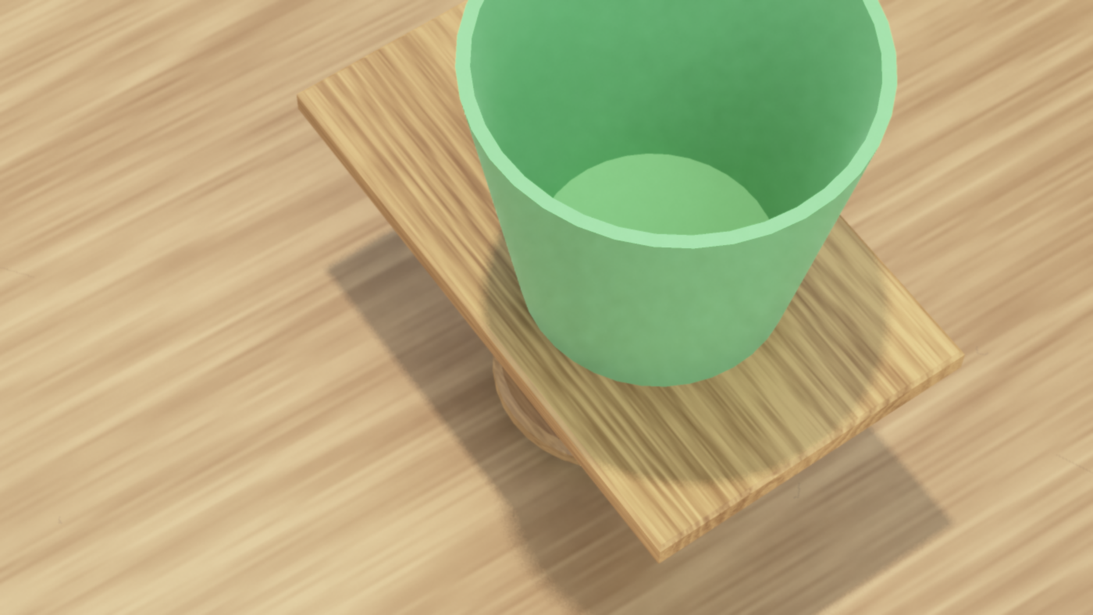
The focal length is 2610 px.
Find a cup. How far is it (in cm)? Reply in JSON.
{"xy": [671, 162], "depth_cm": 61.0}
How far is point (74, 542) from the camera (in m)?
0.642
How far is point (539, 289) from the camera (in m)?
0.561
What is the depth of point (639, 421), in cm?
58.1
